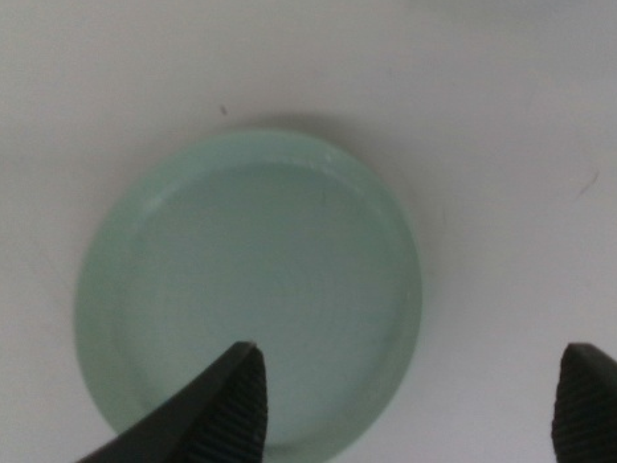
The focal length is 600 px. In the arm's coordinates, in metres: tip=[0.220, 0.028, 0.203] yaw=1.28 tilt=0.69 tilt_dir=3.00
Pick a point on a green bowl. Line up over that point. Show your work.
Green bowl: at (253, 249)
Where the gripper would land: (438, 415)
Error right in the picture ~ -0.098 m
Error up in the picture ~ 0.087 m
Picture right, in the arm's axes = (cos(yaw), sin(yaw)) = (cos(1.28), sin(1.28)) = (0.287, 0.958)
Picture up, in the arm's axes = (-sin(yaw), cos(yaw)) = (-0.958, 0.287)
Move = error right * picture right + error up * picture up = -0.098 * (0.287, 0.958) + 0.087 * (-0.958, 0.287) = (-0.111, -0.069) m
Goal = tip + move = (0.220, 0.028) + (-0.111, -0.069) = (0.109, -0.041) m
Distance to move = sqrt((-0.111)**2 + (-0.069)**2) = 0.131 m
Already lined up (within 0.02 m)? 0.131 >= 0.02, so no
